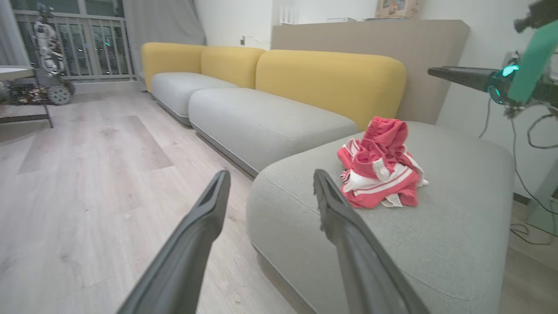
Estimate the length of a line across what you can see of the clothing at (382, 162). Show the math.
Real span: about 15.0 cm
Opposite edges: (344, 167), (414, 159)
Span in pixels = sqrt((414 - 344)^2 + (167 - 159)^2) = 70 px
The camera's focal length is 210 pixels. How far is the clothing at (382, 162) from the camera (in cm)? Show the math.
Depth = focal length * real span / span in pixels = 210 * 15.0 / 70 = 45.0 cm
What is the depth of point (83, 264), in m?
0.65
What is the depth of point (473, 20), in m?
1.15
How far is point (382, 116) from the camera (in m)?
1.22
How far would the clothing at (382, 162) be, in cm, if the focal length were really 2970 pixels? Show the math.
Depth = focal length * real span / span in pixels = 2970 * 15.0 / 70 = 636.4 cm
